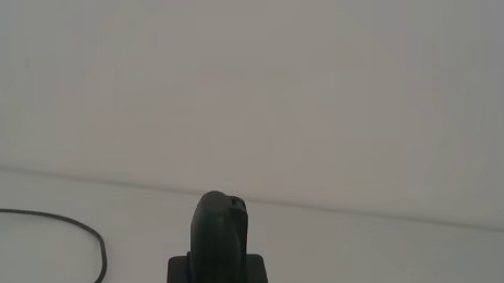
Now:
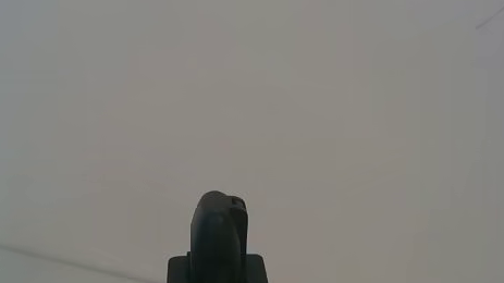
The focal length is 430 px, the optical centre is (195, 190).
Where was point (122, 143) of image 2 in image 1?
[30, 24]
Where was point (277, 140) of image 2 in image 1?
[194, 13]
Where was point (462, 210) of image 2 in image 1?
[370, 79]
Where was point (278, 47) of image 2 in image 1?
out of view
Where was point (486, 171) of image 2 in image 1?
[393, 37]
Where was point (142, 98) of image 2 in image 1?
out of view
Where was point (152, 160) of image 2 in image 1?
[65, 42]
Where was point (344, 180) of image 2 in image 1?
[262, 53]
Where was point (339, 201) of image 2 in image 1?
[257, 77]
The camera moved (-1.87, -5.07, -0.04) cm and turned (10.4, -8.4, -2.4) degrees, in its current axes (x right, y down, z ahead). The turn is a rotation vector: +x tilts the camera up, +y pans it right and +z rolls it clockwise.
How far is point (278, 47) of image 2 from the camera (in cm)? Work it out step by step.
Same point in image 1: out of view, so can't triangulate
Depth ≈ 48.2 cm
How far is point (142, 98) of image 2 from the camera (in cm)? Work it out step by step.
Same point in image 1: out of view, so can't triangulate
Depth ≈ 57.7 cm
